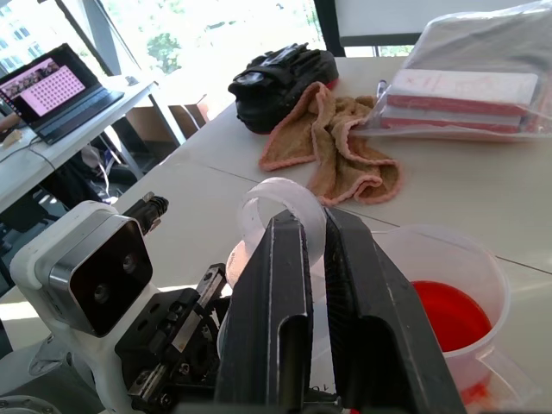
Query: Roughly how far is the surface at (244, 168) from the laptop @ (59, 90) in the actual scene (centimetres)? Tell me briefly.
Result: Around 119.5 centimeters, point to point.
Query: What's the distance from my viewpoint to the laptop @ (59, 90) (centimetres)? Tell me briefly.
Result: 136.4 centimeters from the camera.
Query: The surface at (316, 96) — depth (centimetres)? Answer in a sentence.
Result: It's roughly 57.9 centimeters from the lens.
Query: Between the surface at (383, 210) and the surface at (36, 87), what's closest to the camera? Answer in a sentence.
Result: The surface at (383, 210) is nearer.
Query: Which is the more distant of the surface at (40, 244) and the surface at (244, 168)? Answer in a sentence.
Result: The surface at (244, 168) sits farther back.
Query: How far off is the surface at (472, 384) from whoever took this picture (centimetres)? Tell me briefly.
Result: Approximately 21.8 centimeters.
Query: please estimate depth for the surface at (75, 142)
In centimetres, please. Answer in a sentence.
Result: It's about 117.5 centimeters away.
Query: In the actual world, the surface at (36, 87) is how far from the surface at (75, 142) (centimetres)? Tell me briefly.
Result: Approximately 37.6 centimeters.
